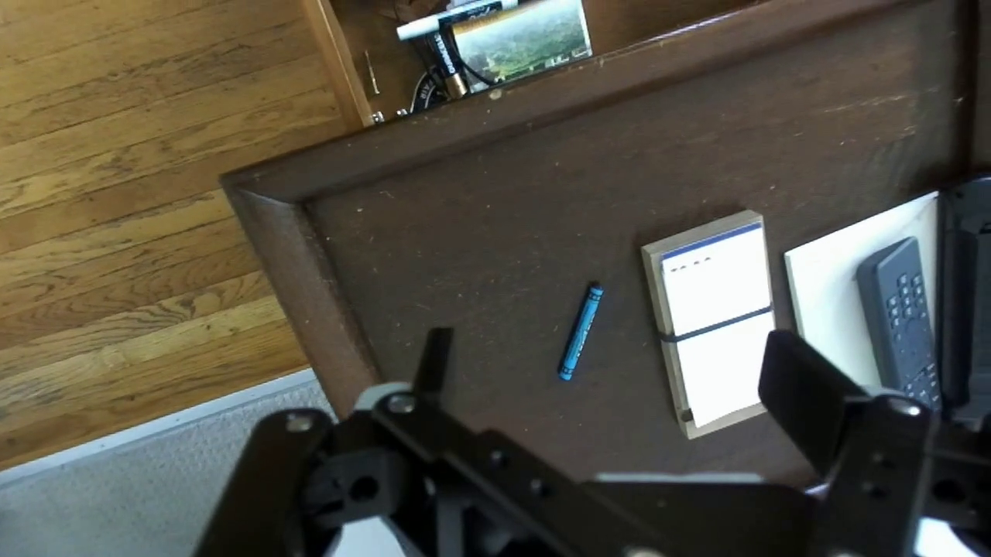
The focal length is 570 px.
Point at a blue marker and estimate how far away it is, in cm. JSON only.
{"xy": [581, 333], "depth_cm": 40.6}
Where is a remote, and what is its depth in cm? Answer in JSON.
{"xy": [898, 309], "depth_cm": 41.5}
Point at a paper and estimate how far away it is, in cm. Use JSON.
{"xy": [720, 290], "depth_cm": 39.2}
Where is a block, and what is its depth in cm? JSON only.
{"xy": [660, 305], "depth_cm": 39.5}
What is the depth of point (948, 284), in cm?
41.9
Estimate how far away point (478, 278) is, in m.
0.385
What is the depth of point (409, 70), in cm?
42.6
